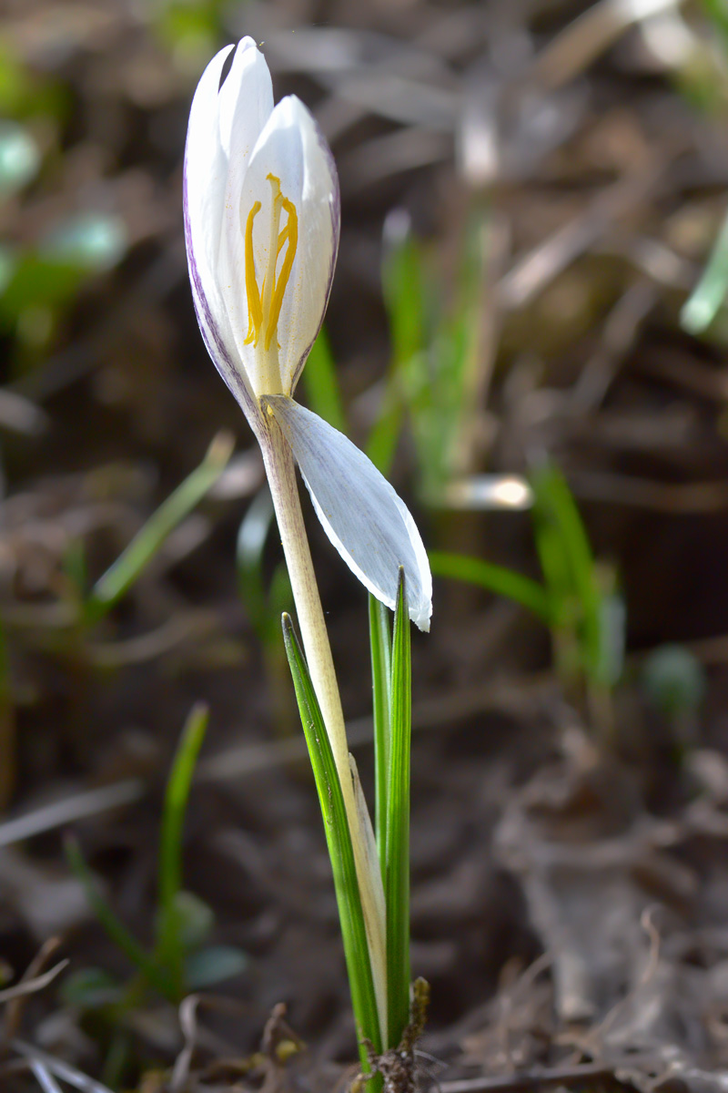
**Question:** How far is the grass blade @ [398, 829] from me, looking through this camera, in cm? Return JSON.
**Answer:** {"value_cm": 12.6}

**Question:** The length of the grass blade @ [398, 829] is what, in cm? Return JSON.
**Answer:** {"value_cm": 4.4}

